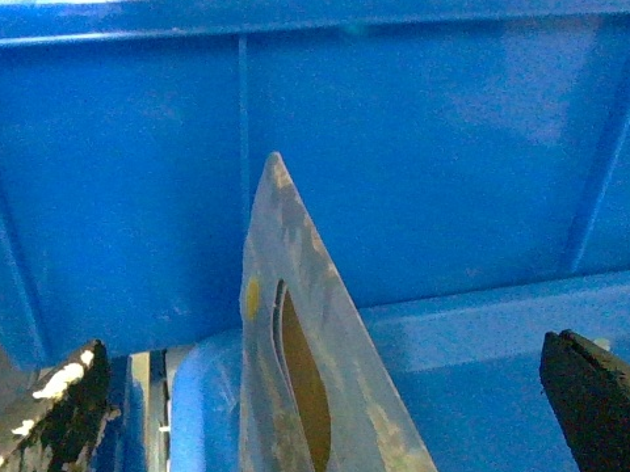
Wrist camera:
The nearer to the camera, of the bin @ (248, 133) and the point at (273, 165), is the point at (273, 165).
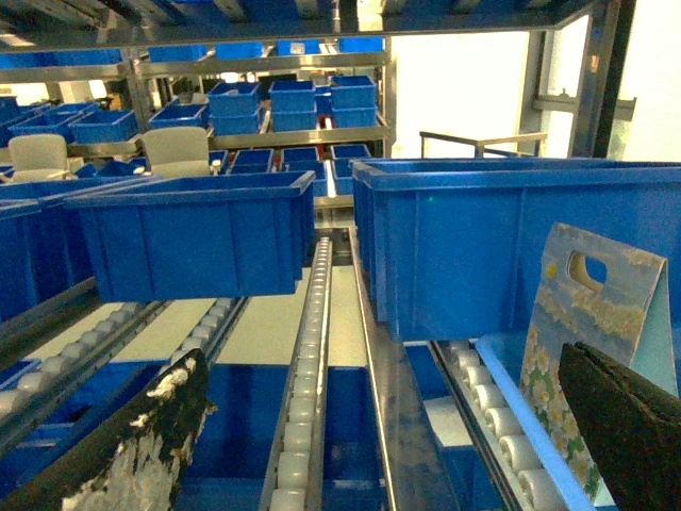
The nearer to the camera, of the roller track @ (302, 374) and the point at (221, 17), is the roller track @ (302, 374).
